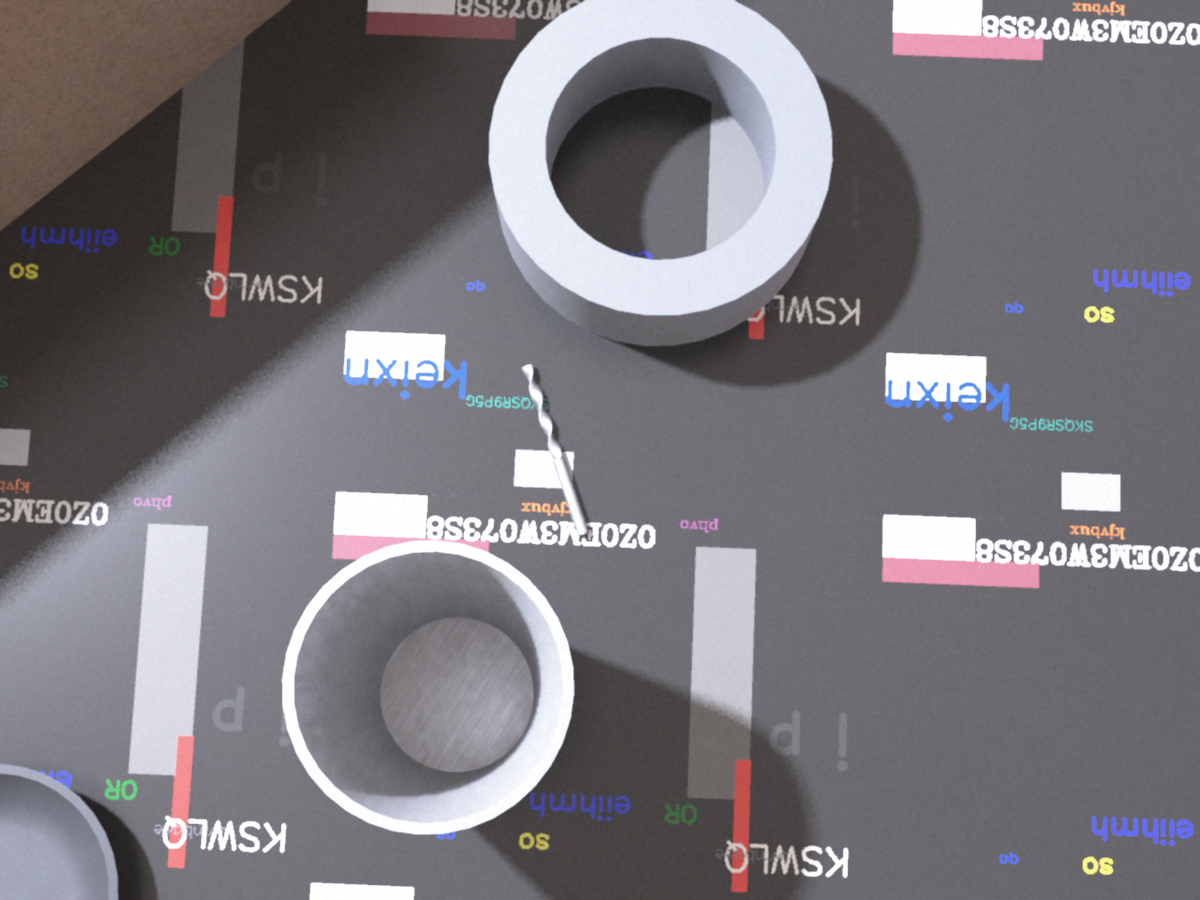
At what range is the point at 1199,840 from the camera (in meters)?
0.63

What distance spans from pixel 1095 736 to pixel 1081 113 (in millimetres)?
219

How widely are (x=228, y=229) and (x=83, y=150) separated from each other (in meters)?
0.06

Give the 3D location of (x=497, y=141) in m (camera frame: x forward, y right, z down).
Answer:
(0.618, -0.034, -0.101)

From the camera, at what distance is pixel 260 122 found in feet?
2.20

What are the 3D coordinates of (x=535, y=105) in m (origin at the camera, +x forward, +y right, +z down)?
(0.620, -0.021, -0.114)

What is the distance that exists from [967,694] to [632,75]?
0.24m

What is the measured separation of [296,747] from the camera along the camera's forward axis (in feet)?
1.74

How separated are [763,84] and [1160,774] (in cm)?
26.7

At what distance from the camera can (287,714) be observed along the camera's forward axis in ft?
1.74

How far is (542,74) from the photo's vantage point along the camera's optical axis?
2.040 ft

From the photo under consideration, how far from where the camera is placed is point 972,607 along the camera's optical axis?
642mm

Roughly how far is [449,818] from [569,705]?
0.05 metres

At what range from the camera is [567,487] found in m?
0.65

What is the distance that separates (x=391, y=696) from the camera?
635mm

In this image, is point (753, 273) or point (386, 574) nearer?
point (386, 574)

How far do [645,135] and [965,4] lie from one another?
0.12 meters

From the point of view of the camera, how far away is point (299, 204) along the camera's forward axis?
66.5 cm

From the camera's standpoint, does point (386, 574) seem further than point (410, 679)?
No

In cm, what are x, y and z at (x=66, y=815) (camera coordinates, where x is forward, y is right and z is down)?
(62.3, -17.7, 12.1)
